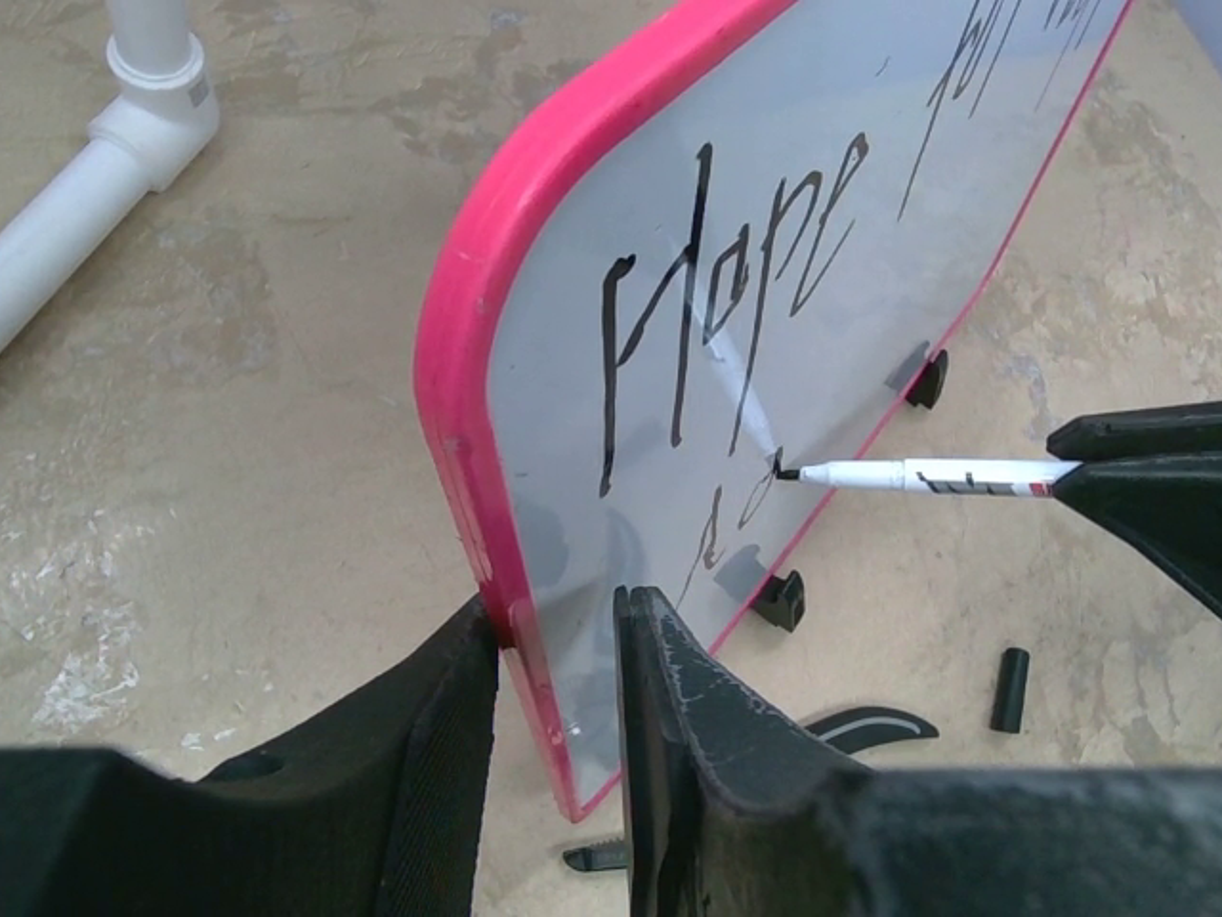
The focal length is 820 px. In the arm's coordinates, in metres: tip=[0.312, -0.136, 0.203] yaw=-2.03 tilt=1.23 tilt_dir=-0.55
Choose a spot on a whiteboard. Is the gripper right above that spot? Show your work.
Whiteboard: at (728, 239)
Where the gripper would land: (570, 600)
Offset right in the image ≈ 0.008 m
Offset up in the image ≈ 0.040 m
Image right, in the arm's axes = (cos(yaw), sin(yaw)) = (cos(-2.03), sin(-2.03)) = (-0.443, -0.896)
Image up, in the arm's axes = (-sin(yaw), cos(yaw)) = (0.896, -0.443)
Move = offset right · image right + offset up · image up = 0.008 · (-0.443, -0.896) + 0.040 · (0.896, -0.443) = (0.032, -0.025) m
Goal = tip + move = (0.312, -0.136) + (0.032, -0.025) = (0.344, -0.161) m
Length of the move = √(0.032² + (-0.025)²) = 0.041 m
Lined up (within 0.02 m)? 0.041 ≥ 0.02, so no
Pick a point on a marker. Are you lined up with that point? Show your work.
Marker: at (930, 476)
Where the gripper would land: (570, 600)
Offset right in the image ≈ 0.111 m
Offset up in the image ≈ 0.049 m
Image right, in the arm's axes = (cos(yaw), sin(yaw)) = (cos(-2.03), sin(-2.03)) = (-0.443, -0.896)
Image up, in the arm's axes = (-sin(yaw), cos(yaw)) = (0.896, -0.443)
Move = offset right · image right + offset up · image up = 0.111 · (-0.443, -0.896) + 0.049 · (0.896, -0.443) = (-0.005, -0.121) m
Goal = tip + move = (0.312, -0.136) + (-0.005, -0.121) = (0.307, -0.257) m
Length of the move = √((-0.005)² + (-0.121)²) = 0.121 m
Lined up (within 0.02 m)? 0.121 ≥ 0.02, so no
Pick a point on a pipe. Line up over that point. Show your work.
Pipe: at (153, 128)
Where the gripper would land: (570, 600)
Offset right in the image ≈ -0.140 m
Offset up in the image ≈ 0.209 m
Image right, in the arm's axes = (cos(yaw), sin(yaw)) = (cos(-2.03), sin(-2.03)) = (-0.443, -0.896)
Image up, in the arm's axes = (-sin(yaw), cos(yaw)) = (0.896, -0.443)
Move = offset right · image right + offset up · image up = -0.140 · (-0.443, -0.896) + 0.209 · (0.896, -0.443) = (0.249, 0.033) m
Goal = tip + move = (0.312, -0.136) + (0.249, 0.033) = (0.561, -0.103) m
Length of the move = √(0.249² + 0.033²) = 0.251 m
Lined up before moving (within 0.02 m)? 0.251 ≥ 0.02, so no
